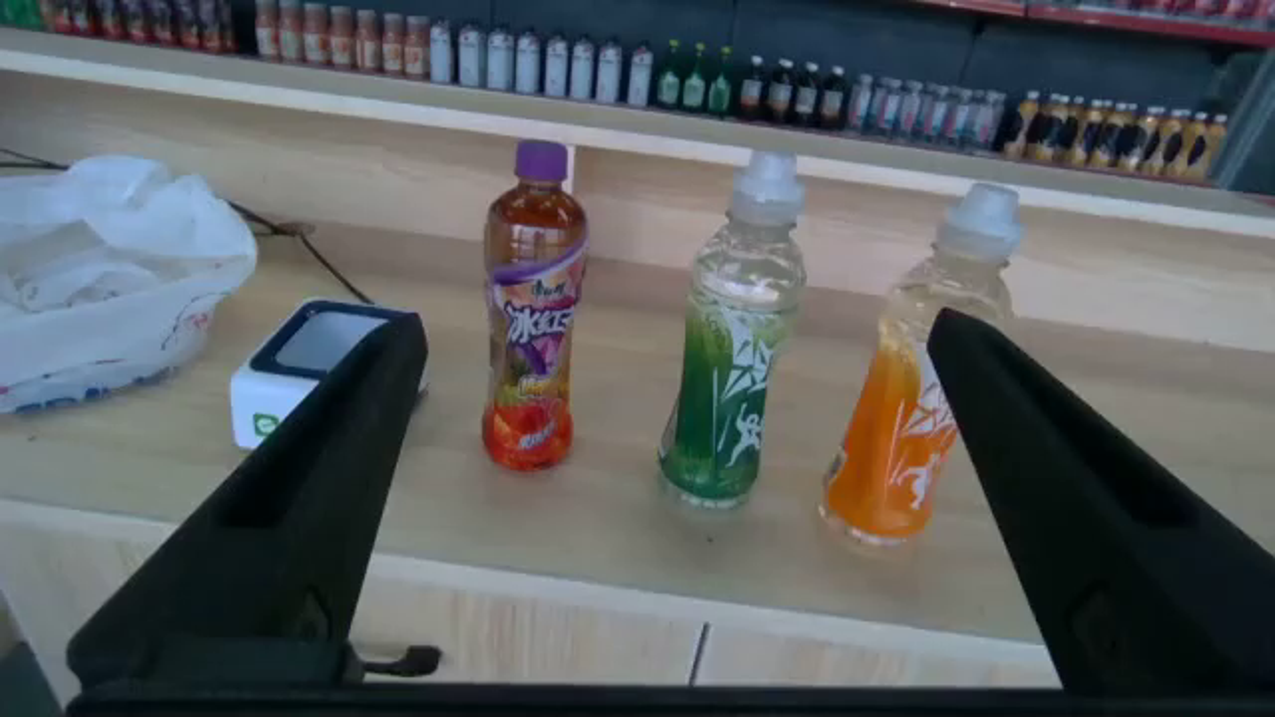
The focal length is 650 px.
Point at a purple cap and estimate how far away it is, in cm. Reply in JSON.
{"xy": [540, 162], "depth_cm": 33.3}
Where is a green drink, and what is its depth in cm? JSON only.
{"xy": [730, 335], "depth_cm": 34.6}
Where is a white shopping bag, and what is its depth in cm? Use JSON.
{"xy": [100, 269], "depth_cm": 55.9}
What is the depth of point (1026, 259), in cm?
74.4
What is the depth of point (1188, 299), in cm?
76.0
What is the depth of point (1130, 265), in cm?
73.9
